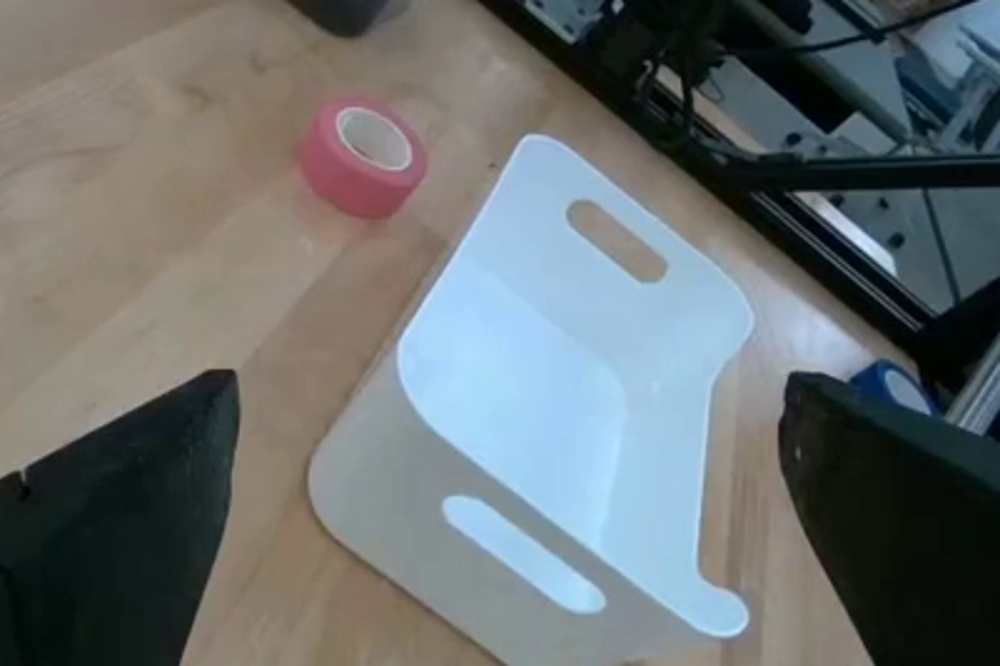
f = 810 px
Question: distance from camera to the red tape roll? I need it in cm. Tell me briefly.
Answer: In camera coordinates, the red tape roll has a depth of 40.9 centimetres.

Question: Could a parallel gripper set to 9 centimetres close around the red tape roll? Yes or no?
Answer: Yes.

